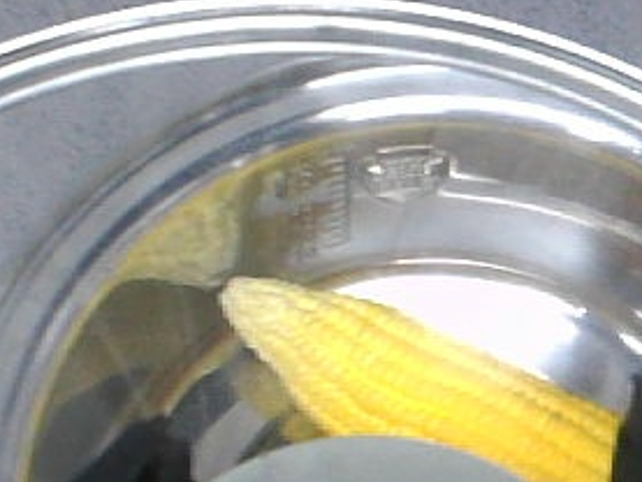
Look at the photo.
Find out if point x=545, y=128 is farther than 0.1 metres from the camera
Yes.

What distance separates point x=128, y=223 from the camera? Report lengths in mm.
194 millimetres from the camera.

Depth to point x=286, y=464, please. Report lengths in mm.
Roughly 125 millimetres from the viewpoint.

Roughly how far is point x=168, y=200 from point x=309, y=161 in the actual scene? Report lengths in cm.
They're about 2.4 centimetres apart.

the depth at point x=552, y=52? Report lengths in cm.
17.9 centimetres or so.

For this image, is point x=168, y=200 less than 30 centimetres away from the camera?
Yes.

